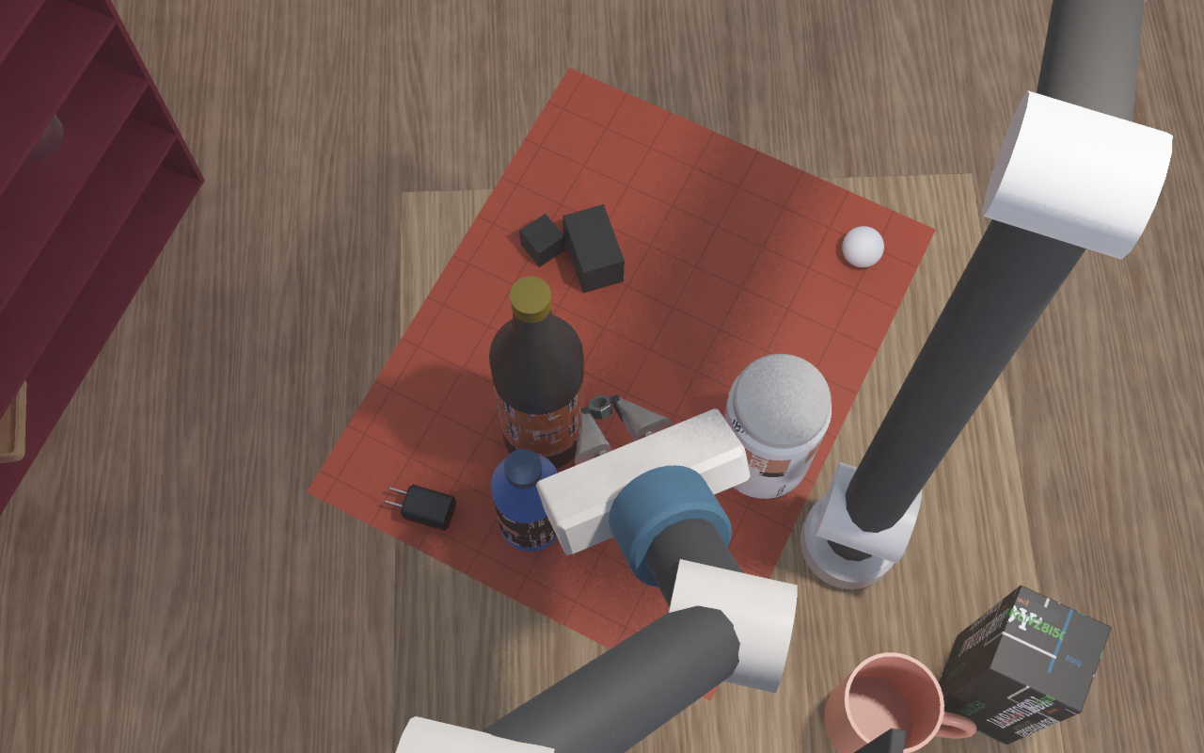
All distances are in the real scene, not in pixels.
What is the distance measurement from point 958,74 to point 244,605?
1.511 metres

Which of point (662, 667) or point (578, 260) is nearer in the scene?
point (662, 667)

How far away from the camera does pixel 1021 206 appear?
0.674m

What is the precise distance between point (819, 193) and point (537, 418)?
42.3 cm

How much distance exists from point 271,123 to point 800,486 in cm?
146.8

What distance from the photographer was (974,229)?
1.367m

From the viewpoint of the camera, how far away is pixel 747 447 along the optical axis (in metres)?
1.153

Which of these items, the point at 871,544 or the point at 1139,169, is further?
the point at 871,544

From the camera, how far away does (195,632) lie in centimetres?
207.7

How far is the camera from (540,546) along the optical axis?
4.043 ft

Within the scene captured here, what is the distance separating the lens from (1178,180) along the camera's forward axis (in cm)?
237.3

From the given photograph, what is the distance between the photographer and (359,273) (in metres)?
2.298

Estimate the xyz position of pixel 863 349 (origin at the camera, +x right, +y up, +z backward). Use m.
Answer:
(0.249, 0.026, -1.318)

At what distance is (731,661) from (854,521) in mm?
361

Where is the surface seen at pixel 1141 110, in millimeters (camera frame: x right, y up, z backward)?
(947, 467, -2424)

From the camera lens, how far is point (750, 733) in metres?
1.186

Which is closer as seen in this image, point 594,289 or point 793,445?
point 793,445

